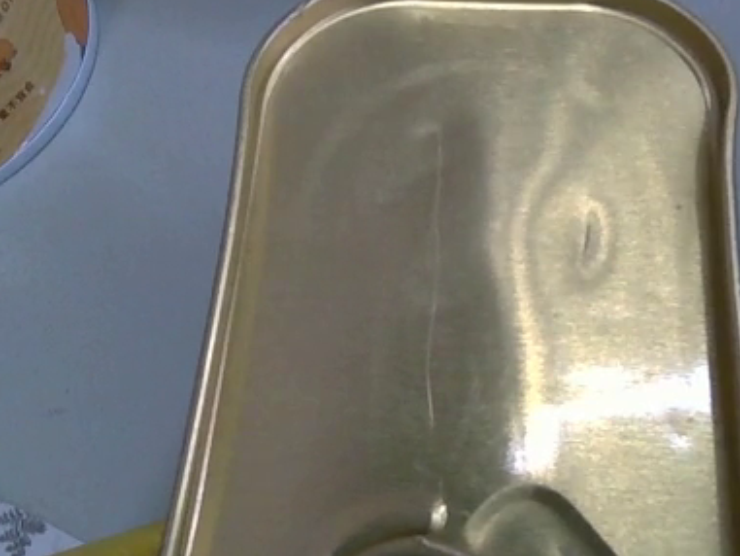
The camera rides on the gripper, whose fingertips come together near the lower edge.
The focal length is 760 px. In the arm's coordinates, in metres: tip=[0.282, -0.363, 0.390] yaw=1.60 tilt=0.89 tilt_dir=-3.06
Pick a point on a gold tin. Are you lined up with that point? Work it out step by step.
Gold tin: pixel (470, 498)
Where the gripper would land if it went straight down: (450, 542)
Error right in the image: about 0.003 m
Error up in the image: about 0.001 m
Image right, in the arm's axes = (cos(yaw), sin(yaw)) = (cos(1.60), sin(1.60)) = (-0.029, 1.000)
Image up, in the arm's axes = (-sin(yaw), cos(yaw)) = (-1.000, -0.029)
Move = error right * image right + error up * image up = 0.003 * (-0.029, 1.000) + 0.001 * (-1.000, -0.029) = (-0.001, 0.003) m
Target = tip + move = (0.282, -0.363) + (-0.001, 0.003) = (0.281, -0.360) m
Distance to move = sqrt((-0.001)^2 + 0.003^2) = 0.003 m
Lined up (within 0.02 m)? 0.003 < 0.02, so yes
